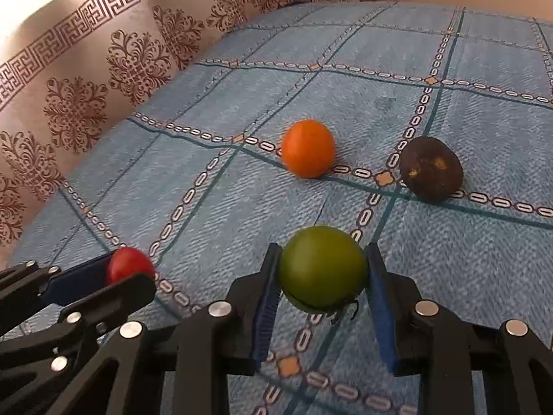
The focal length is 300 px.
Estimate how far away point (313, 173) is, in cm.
20.0
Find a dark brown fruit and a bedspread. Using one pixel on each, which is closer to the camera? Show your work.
Dark brown fruit: at (430, 169), depth: about 16.5 cm
Bedspread: at (495, 111), depth: about 21.5 cm
Comparison: 16.5 < 21.5
Closer to the camera: dark brown fruit
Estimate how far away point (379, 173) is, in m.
0.199
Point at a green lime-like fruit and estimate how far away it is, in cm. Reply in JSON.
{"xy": [323, 273], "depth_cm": 10.2}
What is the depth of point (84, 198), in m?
0.250
